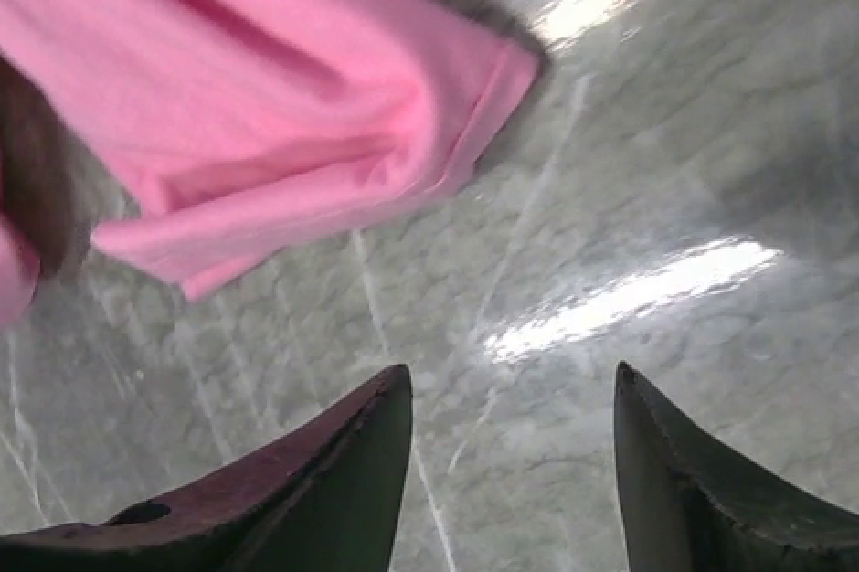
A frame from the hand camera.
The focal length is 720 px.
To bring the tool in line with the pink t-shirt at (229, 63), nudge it left.
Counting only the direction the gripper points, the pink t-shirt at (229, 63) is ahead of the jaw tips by 8.0 centimetres.
